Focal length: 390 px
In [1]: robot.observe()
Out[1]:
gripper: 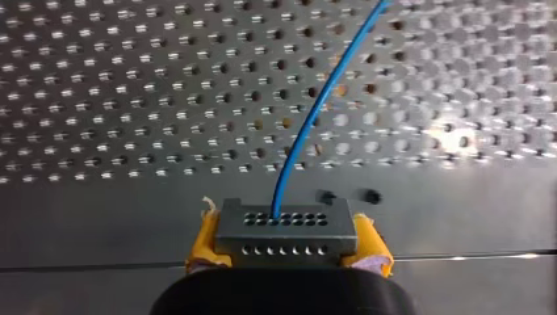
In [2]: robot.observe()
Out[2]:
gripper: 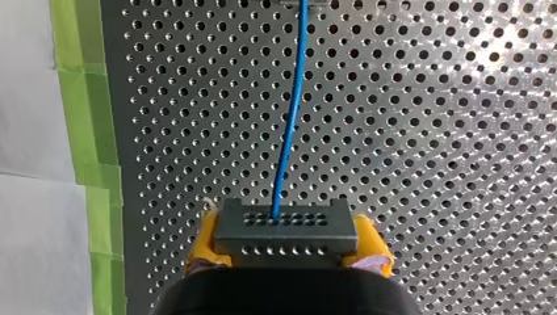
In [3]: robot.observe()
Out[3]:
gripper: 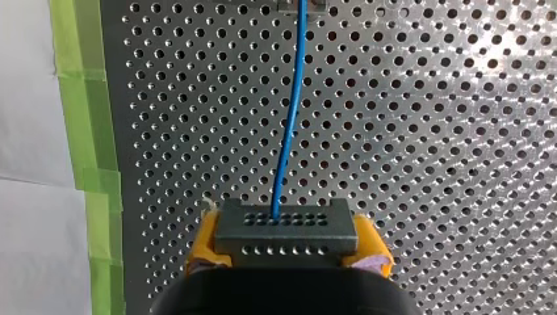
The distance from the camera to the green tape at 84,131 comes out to 406 mm.
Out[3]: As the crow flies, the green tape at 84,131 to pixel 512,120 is 413 mm.
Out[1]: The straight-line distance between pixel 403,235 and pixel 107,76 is 236 mm.
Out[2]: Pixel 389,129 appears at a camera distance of 374 mm.
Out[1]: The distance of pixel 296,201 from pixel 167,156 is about 97 mm.
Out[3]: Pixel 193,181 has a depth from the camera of 411 mm.
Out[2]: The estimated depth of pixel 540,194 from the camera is 379 mm.
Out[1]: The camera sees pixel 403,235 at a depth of 280 mm.
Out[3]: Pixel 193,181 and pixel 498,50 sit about 309 mm from each other.
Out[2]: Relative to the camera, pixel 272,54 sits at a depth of 363 mm.
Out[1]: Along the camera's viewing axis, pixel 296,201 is 281 mm out.
